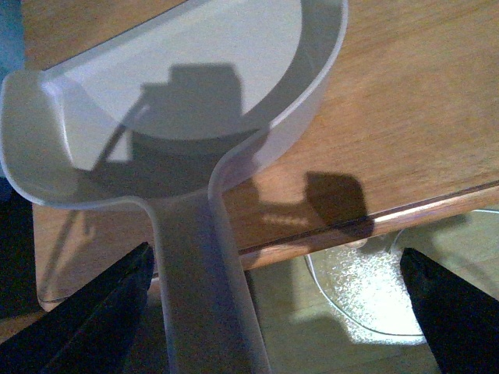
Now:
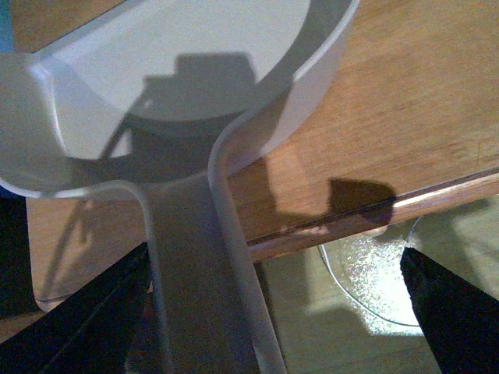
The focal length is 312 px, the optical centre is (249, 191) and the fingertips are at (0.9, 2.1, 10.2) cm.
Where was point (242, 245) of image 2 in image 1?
[236, 257]
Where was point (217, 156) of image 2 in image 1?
[216, 178]
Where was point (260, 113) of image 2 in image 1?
[253, 144]
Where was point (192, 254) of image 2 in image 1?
[193, 264]
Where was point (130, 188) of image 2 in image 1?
[141, 203]
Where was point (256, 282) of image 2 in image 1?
[246, 289]
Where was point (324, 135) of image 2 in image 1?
[308, 159]
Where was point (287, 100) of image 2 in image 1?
[274, 133]
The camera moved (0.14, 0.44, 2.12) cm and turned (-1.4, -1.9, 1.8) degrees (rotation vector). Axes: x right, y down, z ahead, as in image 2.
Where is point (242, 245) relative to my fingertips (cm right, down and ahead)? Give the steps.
Match in image 1: (236, 257)
Lens distortion: small
Corrected for the turn = (236, 257) rotated by (1.4, 1.9, -1.8) degrees = (248, 249)
Disparity in x = 248 - 242 = 6 px, too small to triangulate
Estimated depth ≈ 9.1 cm
Right of the camera = (x - centre x) × depth / focal length = (242 - 249) × 9.1 / 312 = -0.2 cm
Down from the camera = (y - centre y) × depth / focal length = (245 - 191) × 9.1 / 312 = 1.6 cm
Offset = (right, down, depth) - fingertips = (-0.2, 1.6, 9.1) - (0.9, 2.1, 10.2) = (-1.1, -0.5, -1.1) cm
Between the fingers? yes
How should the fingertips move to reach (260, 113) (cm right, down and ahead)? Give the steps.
Match in image 1: (253, 144)
Lens distortion: small
Corrected for the turn = (253, 144) rotated by (1.4, 1.9, -1.8) degrees = (262, 136)
Disparity in y = 136 - 113 = 23 px
Pixels from centre = 136 - 191 = -55 px
Depth = (focal length × move down - pixels from centre × move ahead) / disparity = (312 × 0.44 - (-55) × 2.12) / 23 = (137.28 - (-116.6)) / 23 = 253.88 / 23 = 11.0 cm
Right of the camera = (x - centre x) × depth / focal length = (260 - 249) × 11.0 / 312 = 0.4 cm
Down from the camera = (y - centre y) × depth / focal length = (113 - 191) × 11.0 / 312 = -2.8 cm
Offset = (right, down, depth) - fingertips = (0.4, -2.8, 11.0) - (0.9, 2.1, 10.2) = (-0.5, -4.9, 0.8) cm
Between the fingers? no
